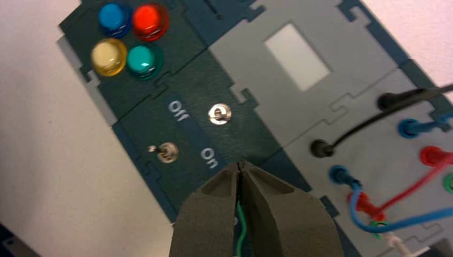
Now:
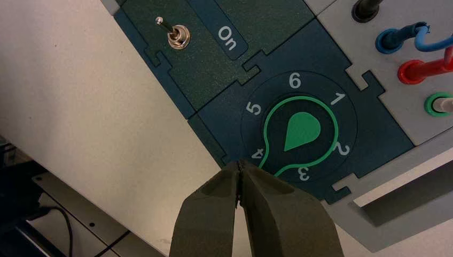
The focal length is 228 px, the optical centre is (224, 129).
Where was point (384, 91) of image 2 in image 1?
[338, 213]
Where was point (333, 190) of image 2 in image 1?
out of view
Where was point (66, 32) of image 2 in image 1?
[62, 111]
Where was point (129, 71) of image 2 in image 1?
[119, 151]
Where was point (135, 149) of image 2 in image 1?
[119, 225]
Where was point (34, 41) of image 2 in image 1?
[30, 116]
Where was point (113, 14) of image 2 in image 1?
[112, 125]
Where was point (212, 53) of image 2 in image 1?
[196, 169]
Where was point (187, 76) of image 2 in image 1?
[174, 186]
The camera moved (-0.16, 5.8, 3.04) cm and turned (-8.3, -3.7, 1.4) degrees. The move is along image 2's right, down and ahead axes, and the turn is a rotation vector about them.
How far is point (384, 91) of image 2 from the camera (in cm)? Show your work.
Match in image 1: (338, 213)
Lens distortion: small
Corrected for the turn = (338, 213) rotated by (8.3, 3.7, -1.4) degrees = (353, 176)
Disparity in y = 176 − 91 = 85 px
Pixels from centre = 176 − 129 = 47 px
Depth = (focal length × move down − pixels from centre × move ahead) ÷ disparity = (228 × 5.8 − 47 × 3.04) ÷ 85 = (1322.4 − 142.88) ÷ 85 = 1179.52 ÷ 85 = 13.9 cm
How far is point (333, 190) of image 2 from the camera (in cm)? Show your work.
Match in image 1: out of view, so can't triangulate
Depth ≈ 14.9 cm
